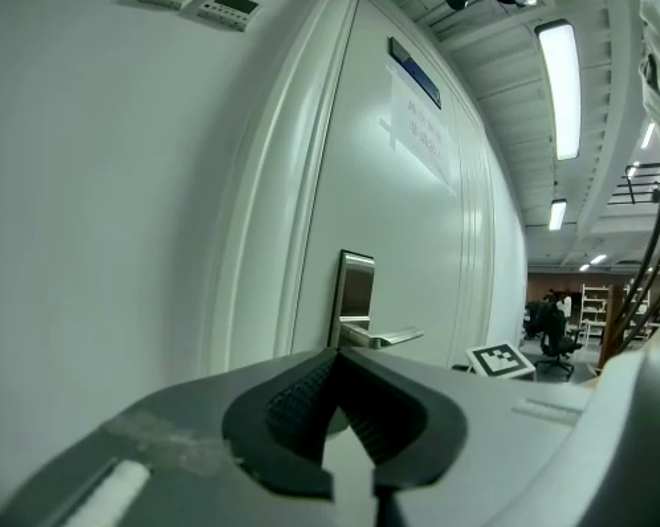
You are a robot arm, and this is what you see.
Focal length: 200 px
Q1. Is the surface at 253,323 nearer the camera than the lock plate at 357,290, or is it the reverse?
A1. the surface at 253,323

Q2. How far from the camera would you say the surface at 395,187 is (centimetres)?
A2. 36.9 centimetres

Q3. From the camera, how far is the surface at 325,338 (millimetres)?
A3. 291 millimetres

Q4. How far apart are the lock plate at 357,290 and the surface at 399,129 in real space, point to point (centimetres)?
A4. 36.7 centimetres

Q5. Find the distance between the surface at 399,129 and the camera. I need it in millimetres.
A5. 377 millimetres

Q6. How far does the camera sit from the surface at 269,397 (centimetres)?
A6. 6.1 centimetres

